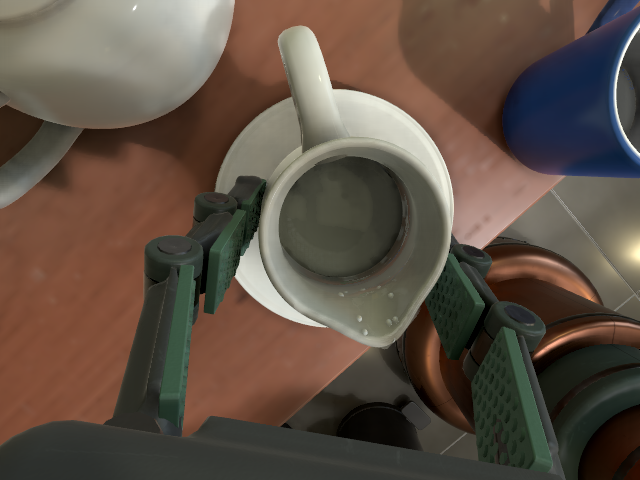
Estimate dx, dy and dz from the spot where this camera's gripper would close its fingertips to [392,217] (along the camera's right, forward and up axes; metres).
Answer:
(0.028, 0.024, 0.009)

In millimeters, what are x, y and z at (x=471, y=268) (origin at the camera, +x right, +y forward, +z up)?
(56, 143, -11)

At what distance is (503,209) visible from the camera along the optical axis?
0.858ft

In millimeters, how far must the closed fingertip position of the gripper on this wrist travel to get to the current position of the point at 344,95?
101

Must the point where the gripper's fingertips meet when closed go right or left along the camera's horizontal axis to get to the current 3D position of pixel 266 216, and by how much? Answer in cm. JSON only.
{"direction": "left", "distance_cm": 2.5}

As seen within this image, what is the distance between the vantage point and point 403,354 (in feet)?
3.254

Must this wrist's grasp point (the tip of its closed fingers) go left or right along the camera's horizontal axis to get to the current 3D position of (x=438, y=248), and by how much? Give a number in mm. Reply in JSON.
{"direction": "right", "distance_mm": 30}

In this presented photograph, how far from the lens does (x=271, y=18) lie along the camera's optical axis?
9.32 inches

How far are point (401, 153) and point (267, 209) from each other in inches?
1.77

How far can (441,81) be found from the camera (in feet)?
0.807

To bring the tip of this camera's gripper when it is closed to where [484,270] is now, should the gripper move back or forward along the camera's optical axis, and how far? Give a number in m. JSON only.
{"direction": "back", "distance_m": 0.023}

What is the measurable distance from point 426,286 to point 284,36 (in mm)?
96

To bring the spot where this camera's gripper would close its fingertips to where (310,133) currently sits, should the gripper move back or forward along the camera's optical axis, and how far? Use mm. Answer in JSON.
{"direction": "back", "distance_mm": 44}

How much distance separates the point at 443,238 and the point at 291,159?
0.071 meters

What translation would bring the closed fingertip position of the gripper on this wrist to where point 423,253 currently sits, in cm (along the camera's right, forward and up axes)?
(2.8, -3.5, -0.7)

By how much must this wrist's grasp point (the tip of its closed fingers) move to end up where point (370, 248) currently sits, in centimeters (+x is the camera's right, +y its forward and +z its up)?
(1.7, 2.6, -0.6)

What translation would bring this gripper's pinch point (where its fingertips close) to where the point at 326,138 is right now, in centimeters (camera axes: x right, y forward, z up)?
(-0.6, -4.3, 3.2)

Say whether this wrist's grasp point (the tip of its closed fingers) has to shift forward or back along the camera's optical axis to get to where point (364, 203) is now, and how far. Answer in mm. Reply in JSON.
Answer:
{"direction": "forward", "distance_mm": 23}

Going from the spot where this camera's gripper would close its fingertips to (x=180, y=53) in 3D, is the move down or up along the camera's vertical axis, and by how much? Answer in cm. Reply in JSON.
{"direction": "up", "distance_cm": 7.7}

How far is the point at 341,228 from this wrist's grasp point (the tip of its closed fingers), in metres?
0.025
